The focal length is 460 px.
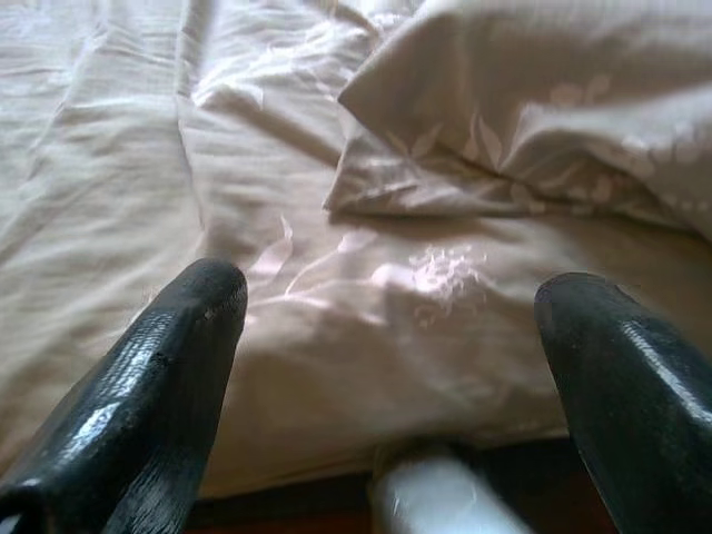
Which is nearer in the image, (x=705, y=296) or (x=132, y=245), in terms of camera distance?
(x=705, y=296)

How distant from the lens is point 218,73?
15.31 inches

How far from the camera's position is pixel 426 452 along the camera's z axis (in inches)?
11.46

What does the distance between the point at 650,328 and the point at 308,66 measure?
374mm

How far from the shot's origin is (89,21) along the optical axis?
1.488ft

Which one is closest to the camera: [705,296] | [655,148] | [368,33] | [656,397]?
[656,397]

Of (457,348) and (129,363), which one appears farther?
(457,348)

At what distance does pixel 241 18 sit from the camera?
1.446 ft

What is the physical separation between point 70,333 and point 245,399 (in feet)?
0.39

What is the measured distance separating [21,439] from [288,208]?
210mm

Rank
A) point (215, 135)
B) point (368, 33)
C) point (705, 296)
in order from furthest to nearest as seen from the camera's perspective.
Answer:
point (368, 33) > point (215, 135) > point (705, 296)

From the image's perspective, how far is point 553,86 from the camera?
264mm

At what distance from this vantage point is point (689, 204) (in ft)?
0.80

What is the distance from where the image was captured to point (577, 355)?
8.3 cm

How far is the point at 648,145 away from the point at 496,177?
3.69 inches

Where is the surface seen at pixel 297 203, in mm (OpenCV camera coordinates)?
(-41, -45, 315)

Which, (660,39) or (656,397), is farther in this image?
(660,39)

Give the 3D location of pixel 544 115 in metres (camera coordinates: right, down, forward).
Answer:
(0.113, -0.092, 0.266)

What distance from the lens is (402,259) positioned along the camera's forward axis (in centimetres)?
28.7

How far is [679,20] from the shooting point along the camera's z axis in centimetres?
24.1

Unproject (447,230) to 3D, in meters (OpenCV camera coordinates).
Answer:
(0.060, -0.024, 0.297)

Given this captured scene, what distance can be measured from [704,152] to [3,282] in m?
0.43

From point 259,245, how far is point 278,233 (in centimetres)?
1.5
